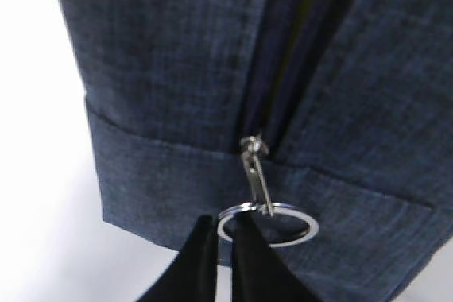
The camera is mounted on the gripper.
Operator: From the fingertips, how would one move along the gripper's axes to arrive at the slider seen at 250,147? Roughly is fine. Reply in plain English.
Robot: In gripper coordinates, the offset from the fingertips to the slider seen at 250,147 is 1 cm right, 4 cm up and 2 cm back.
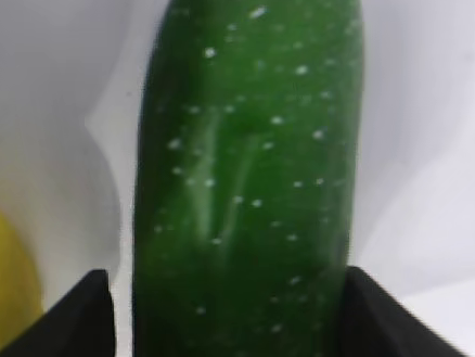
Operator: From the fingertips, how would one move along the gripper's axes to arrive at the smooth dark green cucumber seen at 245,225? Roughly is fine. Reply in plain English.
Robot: In gripper coordinates, the offset from the fingertips to the smooth dark green cucumber seen at 245,225 is 0 cm right, 3 cm up and 2 cm back.
